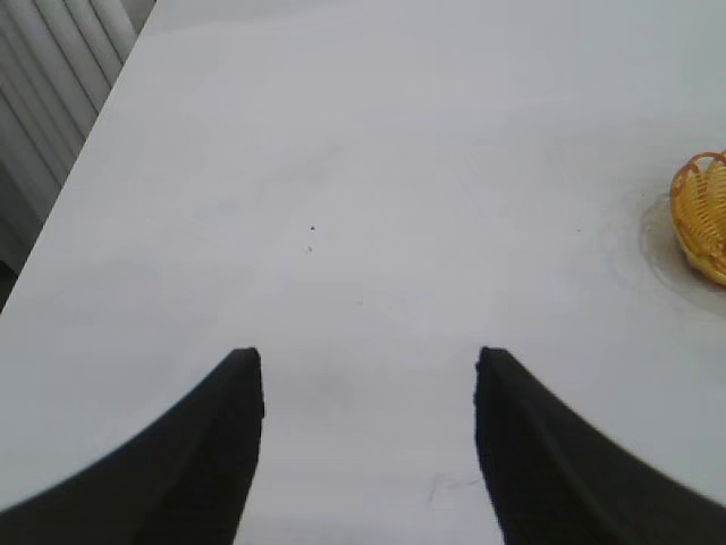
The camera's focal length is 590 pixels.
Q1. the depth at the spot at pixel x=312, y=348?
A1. 380 mm

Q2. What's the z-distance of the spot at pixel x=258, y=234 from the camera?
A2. 434 mm

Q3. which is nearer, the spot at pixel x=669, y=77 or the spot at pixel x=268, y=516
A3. The spot at pixel x=268, y=516

